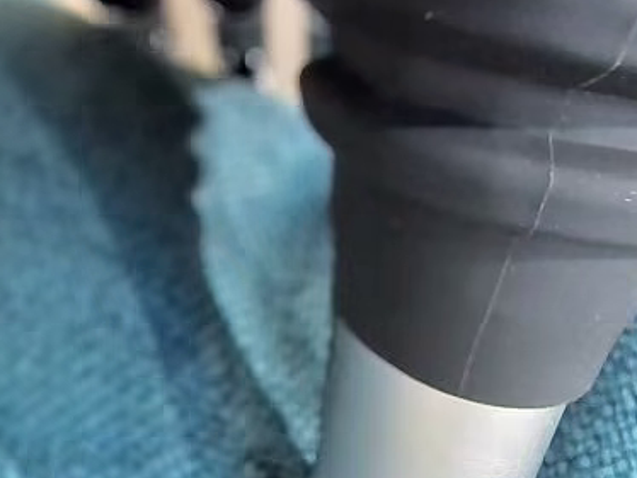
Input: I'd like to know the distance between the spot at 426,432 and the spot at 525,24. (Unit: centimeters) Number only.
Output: 4.8
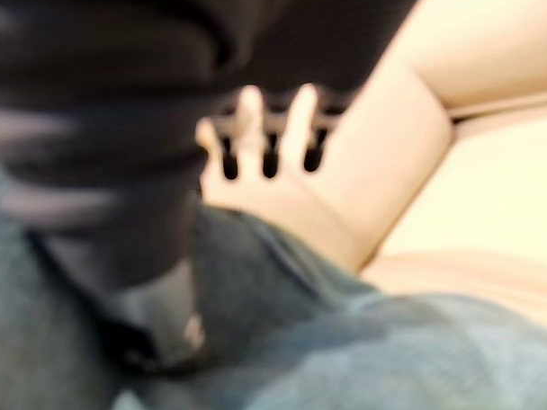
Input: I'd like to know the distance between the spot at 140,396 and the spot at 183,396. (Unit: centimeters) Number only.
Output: 1.2
